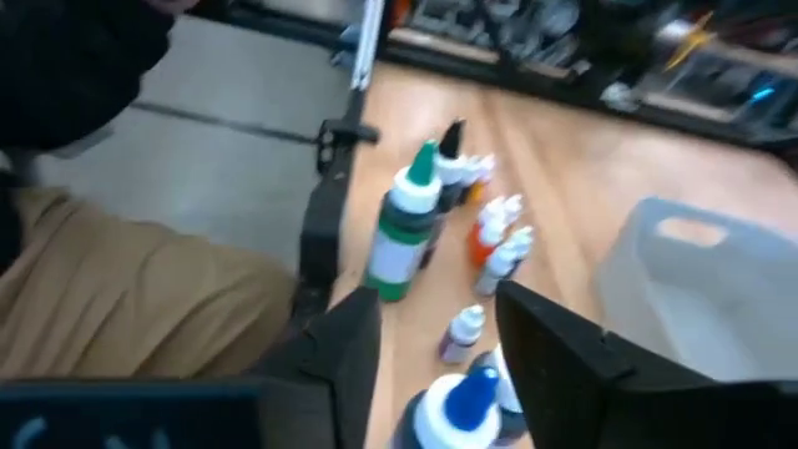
In tool terms, how much left/right and up/down until the tool tip points at the white cap @ (469, 319)? I need it in centimeters. A rough figure will do.

right: 3 cm / down: 8 cm

In 3D, how far are the fingertips from the bottle @ (405, 222)? I need it in centimeters. A rough figure will do.

13 cm

What's the z-distance of the white cap @ (469, 319) from the camera? I need it in centimeters. A rough figure will do.

24 cm

